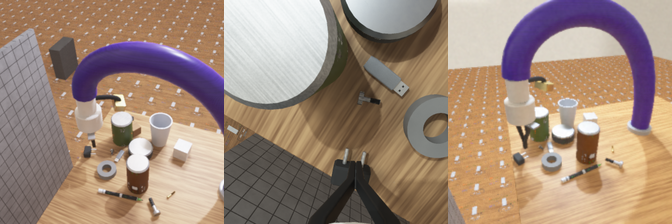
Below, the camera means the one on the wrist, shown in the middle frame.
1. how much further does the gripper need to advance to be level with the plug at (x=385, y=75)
0.032 m
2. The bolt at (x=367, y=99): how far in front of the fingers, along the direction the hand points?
0.030 m
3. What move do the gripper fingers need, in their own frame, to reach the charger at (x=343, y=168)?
left: 0.013 m; down: 0.015 m; forward: 0.021 m
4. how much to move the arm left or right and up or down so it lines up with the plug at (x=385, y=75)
right: 0.029 m; up: 0.082 m
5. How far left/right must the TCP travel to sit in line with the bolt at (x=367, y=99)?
right: 0.011 m
